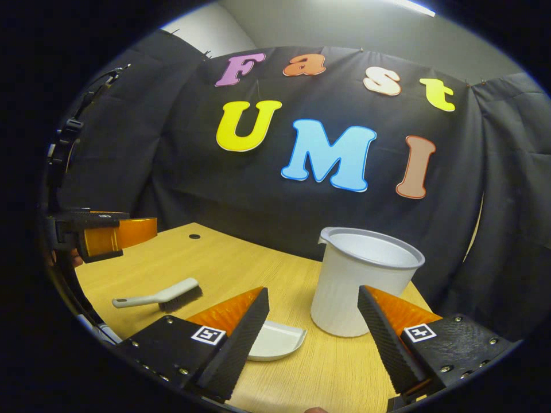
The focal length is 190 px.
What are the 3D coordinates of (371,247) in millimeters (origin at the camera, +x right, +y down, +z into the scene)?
(208, 104, 356)

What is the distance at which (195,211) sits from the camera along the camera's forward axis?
2.844 ft

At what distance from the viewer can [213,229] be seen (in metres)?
0.85

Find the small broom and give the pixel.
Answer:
(158, 296)

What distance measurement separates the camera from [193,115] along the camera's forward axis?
0.80m

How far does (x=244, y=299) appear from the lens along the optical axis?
0.402 feet

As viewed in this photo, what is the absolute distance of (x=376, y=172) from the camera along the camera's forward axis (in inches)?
23.85

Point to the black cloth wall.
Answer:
(517,201)

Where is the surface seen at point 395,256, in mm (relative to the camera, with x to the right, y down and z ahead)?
(247, 120, 310)

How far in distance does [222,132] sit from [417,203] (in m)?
0.92

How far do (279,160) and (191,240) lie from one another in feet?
1.66

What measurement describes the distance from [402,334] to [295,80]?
95.1 cm

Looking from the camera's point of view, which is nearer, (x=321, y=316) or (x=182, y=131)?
(x=321, y=316)

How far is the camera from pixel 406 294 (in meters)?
0.44

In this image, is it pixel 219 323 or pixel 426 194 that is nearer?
pixel 219 323

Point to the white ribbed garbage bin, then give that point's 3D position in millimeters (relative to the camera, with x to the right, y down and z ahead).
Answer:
(353, 287), at (120, 149, 250)

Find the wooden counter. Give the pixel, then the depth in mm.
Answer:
[264, 269], 570 mm

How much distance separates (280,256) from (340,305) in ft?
1.41

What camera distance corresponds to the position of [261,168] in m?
0.75

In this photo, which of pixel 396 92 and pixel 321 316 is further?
pixel 396 92

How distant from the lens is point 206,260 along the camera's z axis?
557 mm

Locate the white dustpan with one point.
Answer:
[278,341]
